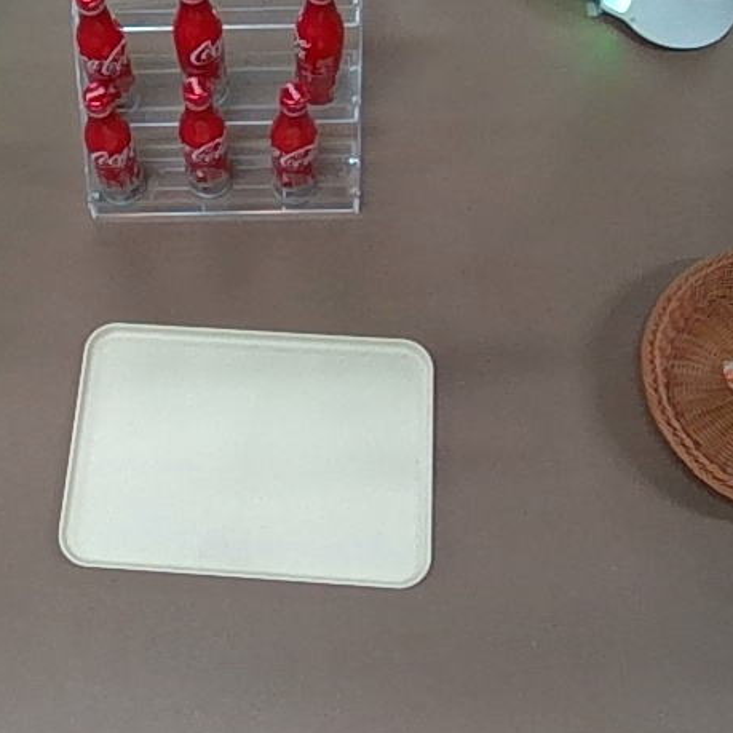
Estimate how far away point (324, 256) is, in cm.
117.1
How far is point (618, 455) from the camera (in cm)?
107.0
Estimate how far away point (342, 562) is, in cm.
104.1
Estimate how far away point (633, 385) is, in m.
1.095
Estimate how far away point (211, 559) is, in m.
1.047
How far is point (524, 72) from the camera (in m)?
1.251
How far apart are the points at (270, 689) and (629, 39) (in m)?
0.864
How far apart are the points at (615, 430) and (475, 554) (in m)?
0.200
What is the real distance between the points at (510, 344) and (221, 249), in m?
0.336
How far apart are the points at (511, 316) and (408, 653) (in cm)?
37.7
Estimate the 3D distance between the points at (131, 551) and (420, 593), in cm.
29.1
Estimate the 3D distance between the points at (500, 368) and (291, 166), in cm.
31.3
